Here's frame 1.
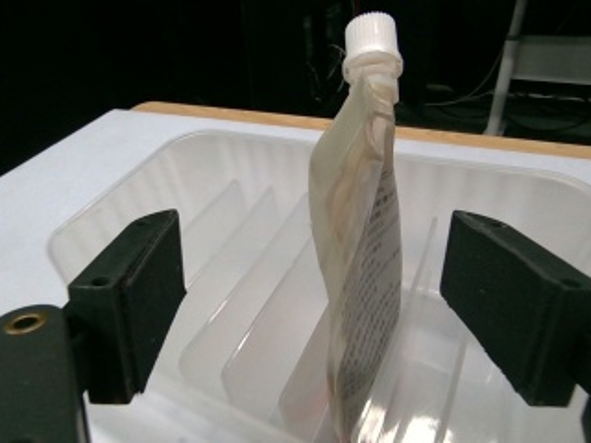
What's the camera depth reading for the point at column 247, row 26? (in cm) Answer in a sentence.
I'd say 133.6 cm.
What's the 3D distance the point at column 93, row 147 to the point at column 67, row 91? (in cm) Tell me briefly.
Roughly 83.2 cm in a straight line.
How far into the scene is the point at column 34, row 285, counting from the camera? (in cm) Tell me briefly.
Roughly 30.4 cm from the viewpoint.
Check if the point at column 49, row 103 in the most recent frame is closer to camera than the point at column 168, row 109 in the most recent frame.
No.
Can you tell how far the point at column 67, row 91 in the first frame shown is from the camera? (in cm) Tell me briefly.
114.3 cm or so.
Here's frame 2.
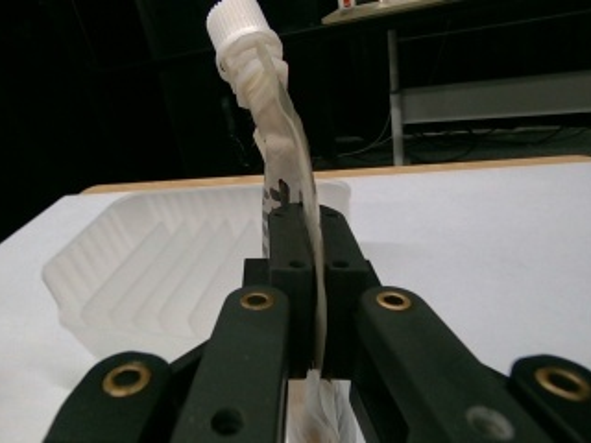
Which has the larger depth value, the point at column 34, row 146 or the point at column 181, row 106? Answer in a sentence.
The point at column 181, row 106 is further away.
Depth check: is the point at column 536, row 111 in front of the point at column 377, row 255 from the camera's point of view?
No.
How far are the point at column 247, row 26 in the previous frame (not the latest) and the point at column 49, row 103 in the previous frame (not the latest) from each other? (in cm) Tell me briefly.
Straight line: 67.1 cm.
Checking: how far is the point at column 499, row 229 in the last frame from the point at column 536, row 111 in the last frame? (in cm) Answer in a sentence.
It comes to 148.9 cm.
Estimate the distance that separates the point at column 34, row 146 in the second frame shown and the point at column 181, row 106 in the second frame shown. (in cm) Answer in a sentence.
It's about 54.0 cm.
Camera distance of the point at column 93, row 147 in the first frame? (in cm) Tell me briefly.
48.5 cm.
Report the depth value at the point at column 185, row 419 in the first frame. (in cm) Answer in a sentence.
I'd estimate 20.9 cm.
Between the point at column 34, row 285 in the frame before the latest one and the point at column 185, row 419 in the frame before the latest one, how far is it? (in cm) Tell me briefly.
Around 18.3 cm.
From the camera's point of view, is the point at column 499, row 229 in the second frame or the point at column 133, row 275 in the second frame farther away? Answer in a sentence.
The point at column 499, row 229 in the second frame is the farther one.
